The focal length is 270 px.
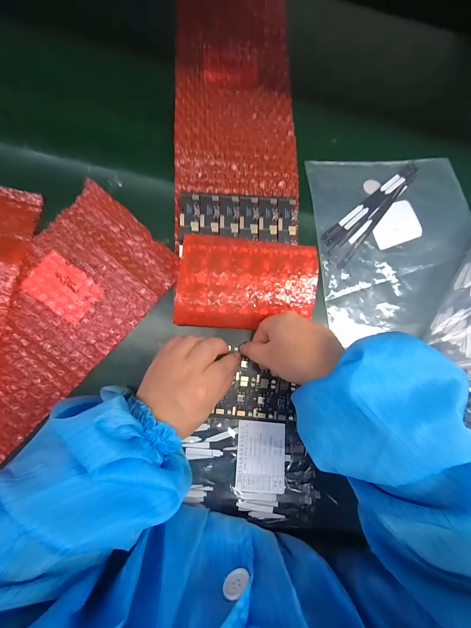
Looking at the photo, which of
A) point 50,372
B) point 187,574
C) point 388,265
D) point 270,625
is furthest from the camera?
point 388,265

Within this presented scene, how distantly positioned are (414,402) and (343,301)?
0.500ft

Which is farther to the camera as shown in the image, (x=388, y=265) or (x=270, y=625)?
(x=388, y=265)

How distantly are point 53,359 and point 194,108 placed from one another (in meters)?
0.324

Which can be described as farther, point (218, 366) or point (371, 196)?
point (371, 196)

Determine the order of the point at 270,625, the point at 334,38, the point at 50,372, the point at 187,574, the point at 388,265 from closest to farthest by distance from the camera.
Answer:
the point at 270,625, the point at 187,574, the point at 50,372, the point at 388,265, the point at 334,38

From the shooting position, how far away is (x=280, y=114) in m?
0.334

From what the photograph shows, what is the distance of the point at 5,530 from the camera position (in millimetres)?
164

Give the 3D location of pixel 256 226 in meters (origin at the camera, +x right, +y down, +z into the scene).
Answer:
(0.025, -0.101, 0.307)

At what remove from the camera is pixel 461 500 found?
15.7 cm

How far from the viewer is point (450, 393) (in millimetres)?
181

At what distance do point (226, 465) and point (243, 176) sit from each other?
319mm

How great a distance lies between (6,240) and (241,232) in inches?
9.69

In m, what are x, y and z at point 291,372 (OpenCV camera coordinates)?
(0.047, 0.049, 0.225)

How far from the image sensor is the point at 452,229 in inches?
13.07

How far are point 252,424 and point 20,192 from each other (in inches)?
13.83

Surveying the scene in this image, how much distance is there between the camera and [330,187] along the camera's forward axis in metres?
0.319

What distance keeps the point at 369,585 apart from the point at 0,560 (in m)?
0.240

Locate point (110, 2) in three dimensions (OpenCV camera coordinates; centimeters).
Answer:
(-18.5, -46.3, 39.6)

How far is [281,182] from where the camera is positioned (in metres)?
0.313

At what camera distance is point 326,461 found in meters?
0.195

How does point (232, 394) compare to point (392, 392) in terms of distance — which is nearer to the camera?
point (392, 392)

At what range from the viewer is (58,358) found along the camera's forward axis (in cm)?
27.0
